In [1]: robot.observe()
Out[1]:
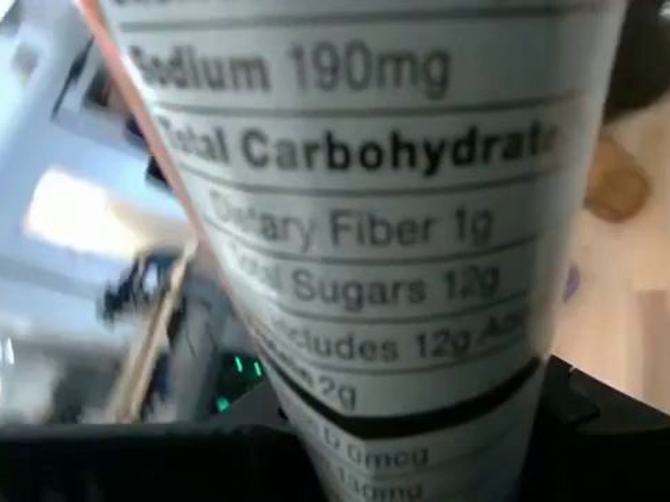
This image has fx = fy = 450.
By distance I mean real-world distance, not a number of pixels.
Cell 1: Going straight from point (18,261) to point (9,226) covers 25 cm.
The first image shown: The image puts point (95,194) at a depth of 317 cm.
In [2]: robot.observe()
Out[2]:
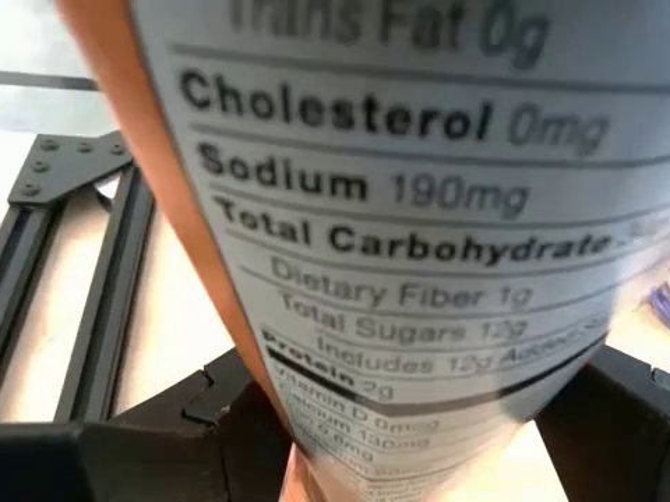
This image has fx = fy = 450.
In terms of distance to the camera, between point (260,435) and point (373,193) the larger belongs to point (260,435).
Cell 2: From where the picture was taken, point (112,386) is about 25 cm away.
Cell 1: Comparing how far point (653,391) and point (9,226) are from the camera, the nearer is point (653,391).
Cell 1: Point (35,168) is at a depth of 334 cm.
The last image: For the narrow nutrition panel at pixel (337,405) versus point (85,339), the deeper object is point (85,339).
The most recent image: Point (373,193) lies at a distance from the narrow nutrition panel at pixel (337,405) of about 4 cm.
